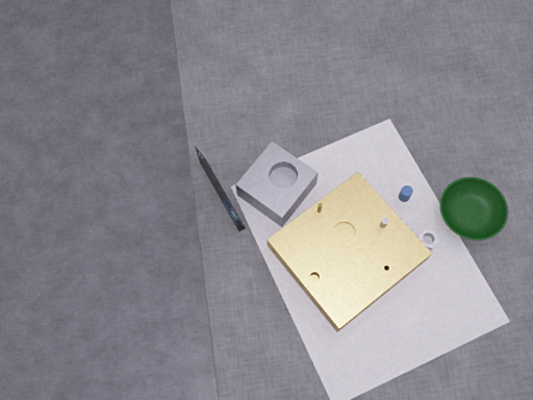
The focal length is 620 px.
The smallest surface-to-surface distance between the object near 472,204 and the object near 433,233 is 18mm.
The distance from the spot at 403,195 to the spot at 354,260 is 124mm.
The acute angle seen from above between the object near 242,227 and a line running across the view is 61°.
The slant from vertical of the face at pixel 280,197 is 90°.
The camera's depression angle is 69°.
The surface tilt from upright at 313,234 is 90°.
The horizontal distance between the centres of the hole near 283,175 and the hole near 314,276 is 149mm.
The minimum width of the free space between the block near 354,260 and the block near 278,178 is 9mm.
